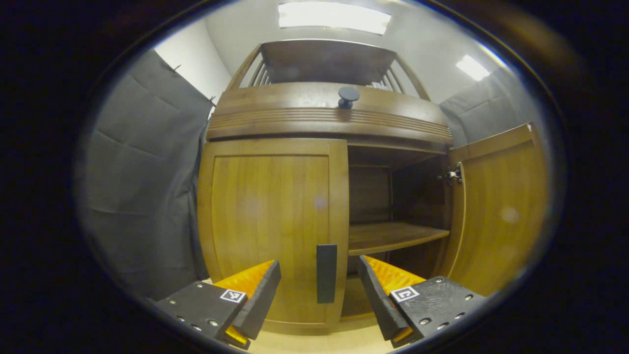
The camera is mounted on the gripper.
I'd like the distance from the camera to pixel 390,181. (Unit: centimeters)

Roughly 67.5 cm.

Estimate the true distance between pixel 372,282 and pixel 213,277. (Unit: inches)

Roughly 13.3 in.

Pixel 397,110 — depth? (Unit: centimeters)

Roughly 31.2 cm.

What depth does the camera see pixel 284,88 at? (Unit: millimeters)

Roughly 306 mm.

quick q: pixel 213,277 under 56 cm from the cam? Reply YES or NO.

YES.

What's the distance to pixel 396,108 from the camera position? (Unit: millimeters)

Roughly 313 mm.

